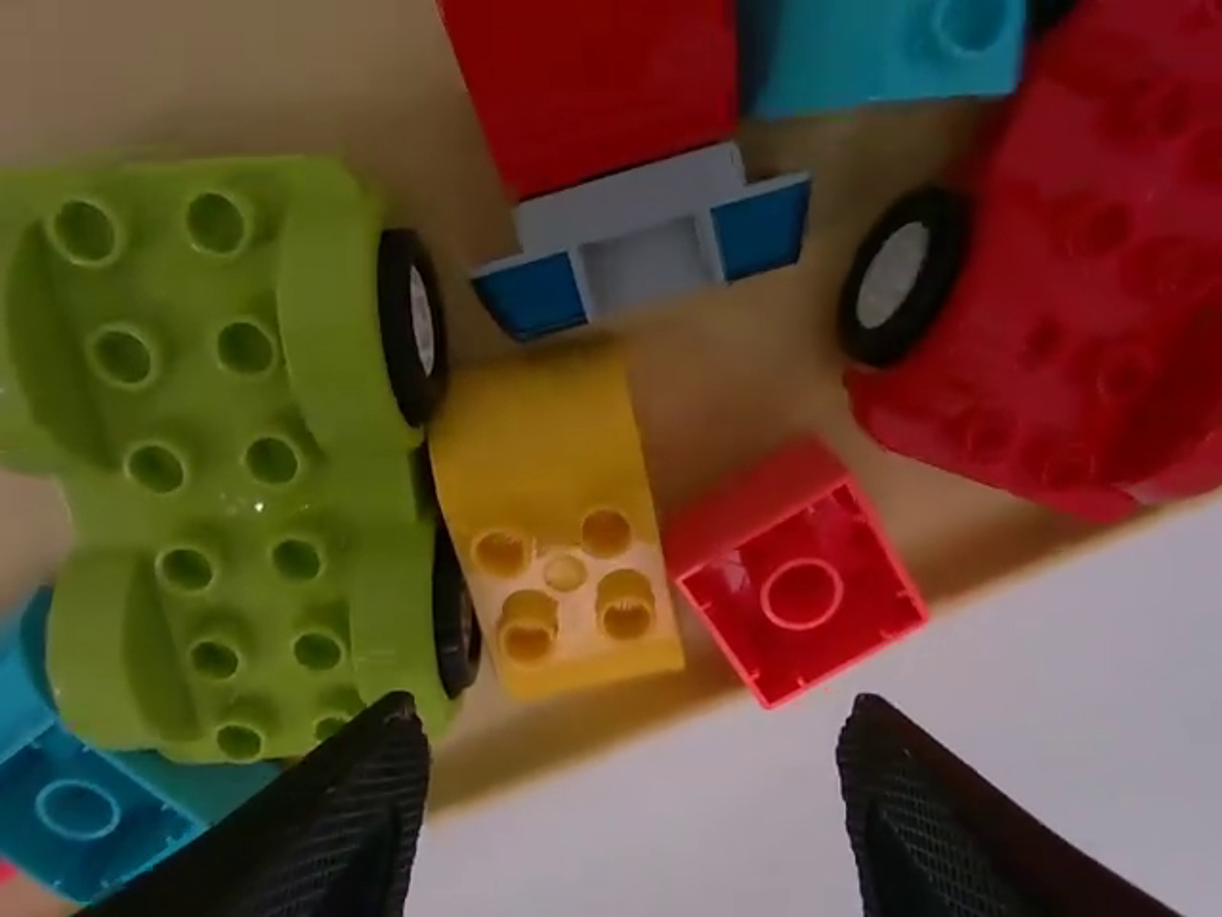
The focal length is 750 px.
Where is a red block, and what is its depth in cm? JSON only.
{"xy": [799, 574], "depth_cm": 12.6}
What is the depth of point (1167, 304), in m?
0.104
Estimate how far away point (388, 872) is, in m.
0.082
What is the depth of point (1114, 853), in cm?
18.1
